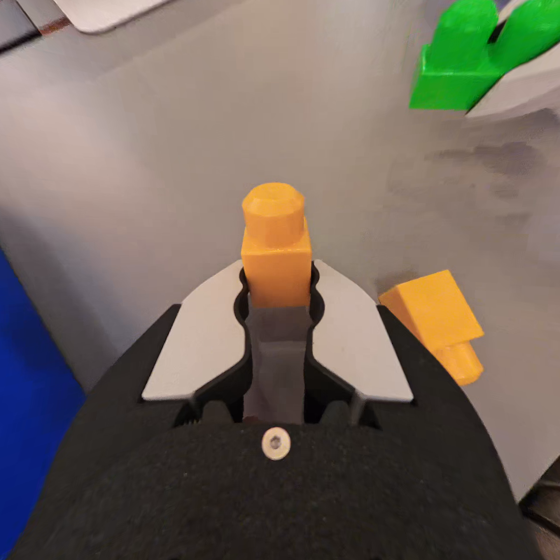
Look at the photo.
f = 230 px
closest to lens, the spot at pixel (158, 253) or the spot at pixel (261, 138): spot at pixel (158, 253)
depth offset the spot at pixel (526, 501) relative to the spot at pixel (455, 159) (mm): 38
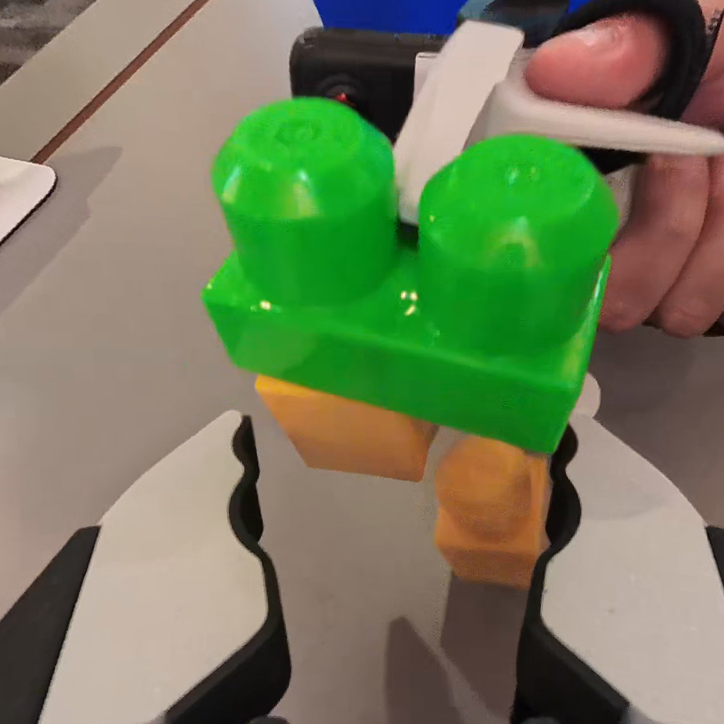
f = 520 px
closest to lens, the spot at pixel (356, 53) or the spot at pixel (257, 88): spot at pixel (356, 53)
depth offset the spot at pixel (651, 374) relative to the spot at pixel (367, 666) (mm): 35
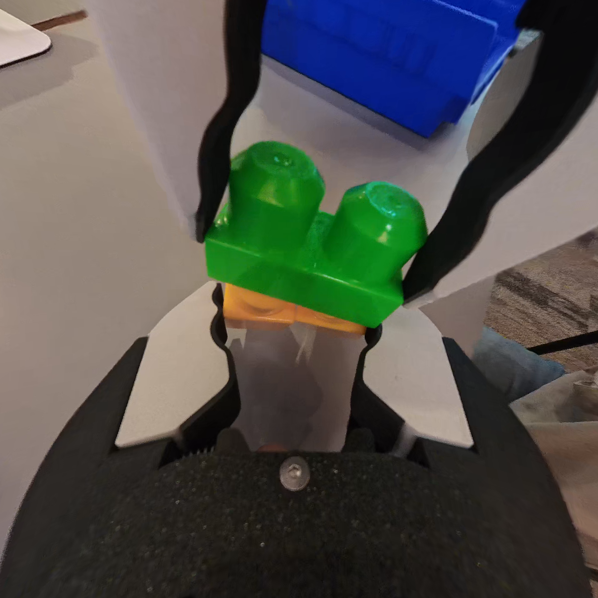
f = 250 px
closest to lens, the spot at pixel (594, 401) or the spot at pixel (326, 226): spot at pixel (326, 226)
depth offset the spot at pixel (325, 405) relative to the spot at pixel (489, 536) (mm): 121
